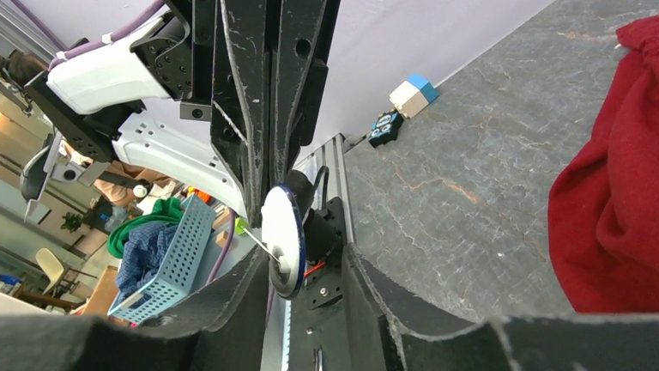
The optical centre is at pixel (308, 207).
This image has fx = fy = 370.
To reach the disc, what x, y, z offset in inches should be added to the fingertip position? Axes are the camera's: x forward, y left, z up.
-0.1, 0.4, 0.3

